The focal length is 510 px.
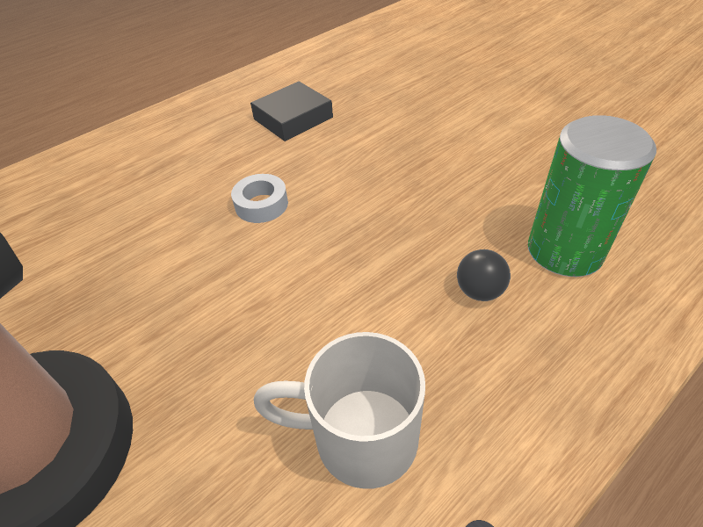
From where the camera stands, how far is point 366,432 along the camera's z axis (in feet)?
1.15

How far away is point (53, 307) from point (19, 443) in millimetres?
181

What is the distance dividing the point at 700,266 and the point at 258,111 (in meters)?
0.48

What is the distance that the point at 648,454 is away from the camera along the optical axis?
1106 millimetres

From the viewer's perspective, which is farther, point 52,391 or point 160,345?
point 160,345

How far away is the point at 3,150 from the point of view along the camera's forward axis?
2021 millimetres

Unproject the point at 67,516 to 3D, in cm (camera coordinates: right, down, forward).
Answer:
(-17.2, 15.3, 30.6)

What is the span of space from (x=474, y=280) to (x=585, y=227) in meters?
0.09

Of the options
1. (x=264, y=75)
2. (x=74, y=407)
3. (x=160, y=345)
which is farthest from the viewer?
(x=264, y=75)

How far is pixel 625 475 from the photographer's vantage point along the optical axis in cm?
107.9

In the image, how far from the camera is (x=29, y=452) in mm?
297

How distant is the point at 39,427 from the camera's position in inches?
11.80

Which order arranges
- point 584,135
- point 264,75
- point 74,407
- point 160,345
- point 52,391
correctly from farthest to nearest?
1. point 264,75
2. point 160,345
3. point 584,135
4. point 74,407
5. point 52,391

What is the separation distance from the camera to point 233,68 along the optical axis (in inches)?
94.62

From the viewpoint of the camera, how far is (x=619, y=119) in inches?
15.07

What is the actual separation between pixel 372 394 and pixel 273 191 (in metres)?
0.23

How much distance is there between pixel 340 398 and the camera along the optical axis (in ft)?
1.20

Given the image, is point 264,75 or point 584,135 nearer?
point 584,135

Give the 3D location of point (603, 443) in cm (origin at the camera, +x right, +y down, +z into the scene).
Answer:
(16.9, 12.2, 34.0)

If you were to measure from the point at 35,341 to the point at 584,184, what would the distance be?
0.45 m

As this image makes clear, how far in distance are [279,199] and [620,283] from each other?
0.32 m

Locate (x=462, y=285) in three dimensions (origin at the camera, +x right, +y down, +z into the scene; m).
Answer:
(0.090, 0.017, 0.409)

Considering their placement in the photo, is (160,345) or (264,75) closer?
(160,345)
